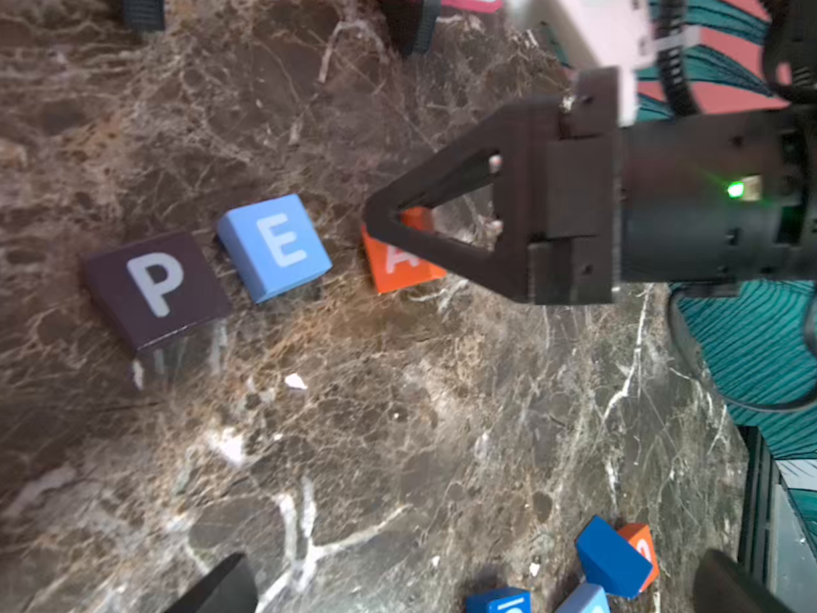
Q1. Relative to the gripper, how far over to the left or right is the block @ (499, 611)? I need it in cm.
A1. Roughly 1.2 centimetres to the right for the block @ (499, 611).

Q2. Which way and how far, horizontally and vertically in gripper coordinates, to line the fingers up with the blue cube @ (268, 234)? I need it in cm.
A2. In the gripper's own frame, pointing the fingers straight at the blue cube @ (268, 234) calls for a shift of 7.4 centimetres to the left and 4.1 centimetres up.

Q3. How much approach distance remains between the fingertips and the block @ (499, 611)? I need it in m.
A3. Estimated 0.059 metres.

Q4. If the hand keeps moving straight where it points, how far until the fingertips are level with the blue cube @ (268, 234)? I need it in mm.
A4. 96 millimetres in the pointing direction.

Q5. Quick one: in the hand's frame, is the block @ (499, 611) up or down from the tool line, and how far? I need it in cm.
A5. In the end effector's frame, the vertical correction needed to align with the block @ (499, 611) is 10.7 centimetres down.

